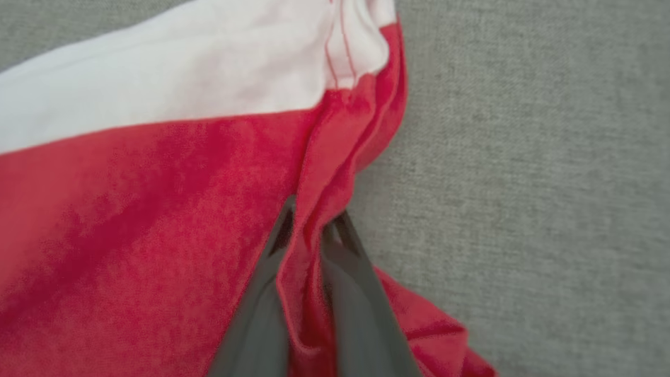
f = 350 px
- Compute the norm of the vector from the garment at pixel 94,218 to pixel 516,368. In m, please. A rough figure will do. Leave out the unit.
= 0.11
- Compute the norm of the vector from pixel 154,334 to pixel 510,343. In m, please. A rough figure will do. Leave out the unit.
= 0.09
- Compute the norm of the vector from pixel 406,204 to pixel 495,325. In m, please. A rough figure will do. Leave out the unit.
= 0.04
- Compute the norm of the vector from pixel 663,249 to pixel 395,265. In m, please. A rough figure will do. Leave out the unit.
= 0.07
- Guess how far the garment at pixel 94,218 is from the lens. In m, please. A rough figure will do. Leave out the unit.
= 0.09
